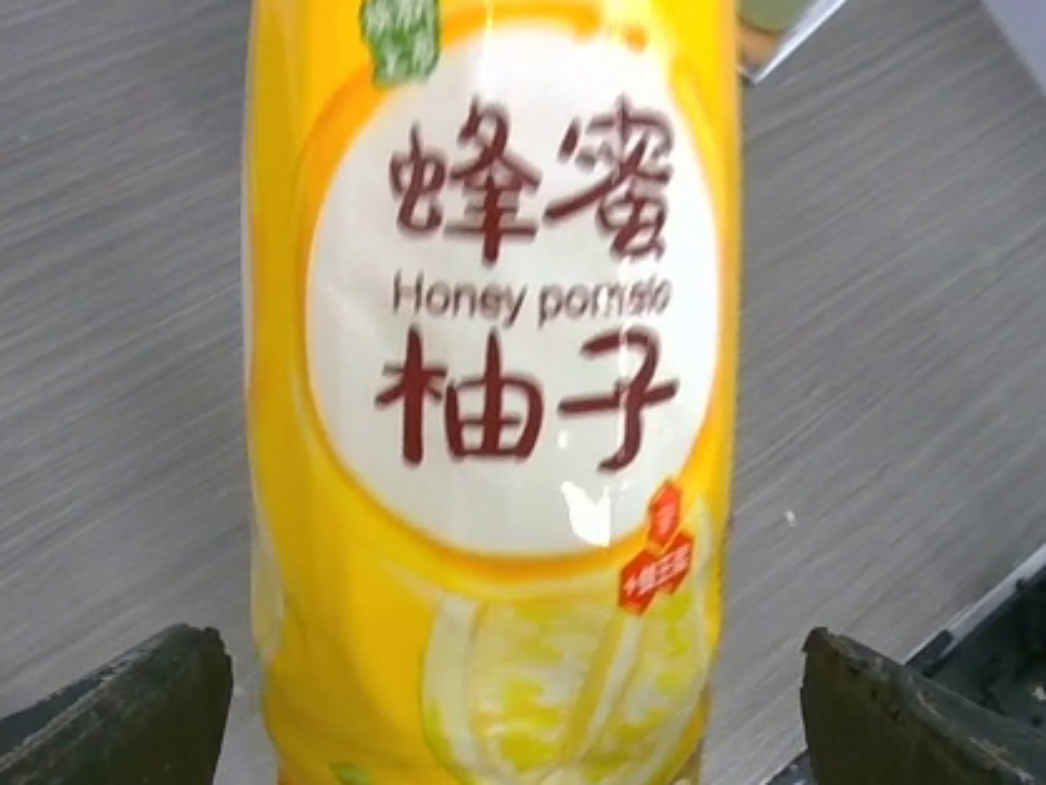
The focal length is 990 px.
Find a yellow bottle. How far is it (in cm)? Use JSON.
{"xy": [492, 139], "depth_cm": 9.5}
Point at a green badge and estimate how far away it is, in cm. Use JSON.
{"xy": [402, 6], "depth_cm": 9.4}
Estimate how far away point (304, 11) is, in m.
0.097
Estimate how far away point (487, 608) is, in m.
0.107
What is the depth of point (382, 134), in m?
0.097
